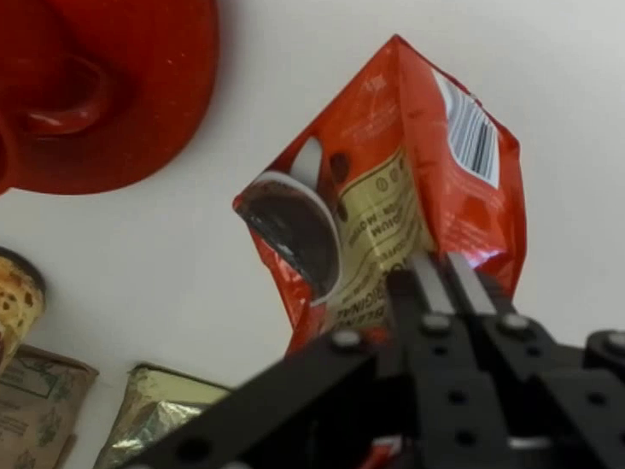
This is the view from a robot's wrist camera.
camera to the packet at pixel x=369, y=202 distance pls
7.0 in
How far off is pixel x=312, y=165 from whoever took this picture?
7.5 in
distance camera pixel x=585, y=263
14.6 in
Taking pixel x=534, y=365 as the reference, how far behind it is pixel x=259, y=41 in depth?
7.9 in
